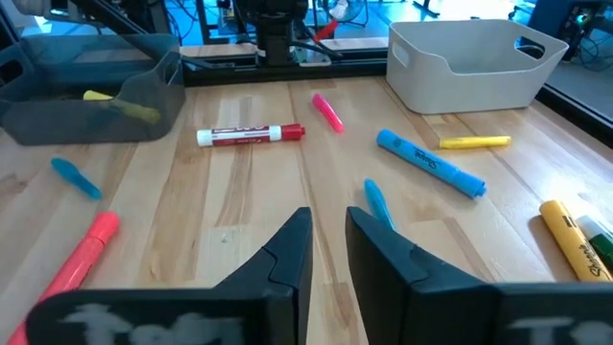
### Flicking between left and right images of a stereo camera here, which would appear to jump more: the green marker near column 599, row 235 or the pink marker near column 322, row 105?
the green marker

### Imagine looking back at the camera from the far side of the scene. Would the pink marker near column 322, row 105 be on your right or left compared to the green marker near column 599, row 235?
right

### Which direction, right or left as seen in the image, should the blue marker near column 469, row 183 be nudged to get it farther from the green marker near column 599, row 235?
left

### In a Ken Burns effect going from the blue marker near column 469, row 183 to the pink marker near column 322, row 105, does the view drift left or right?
left

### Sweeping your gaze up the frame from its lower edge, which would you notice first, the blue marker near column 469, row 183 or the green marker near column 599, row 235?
the green marker

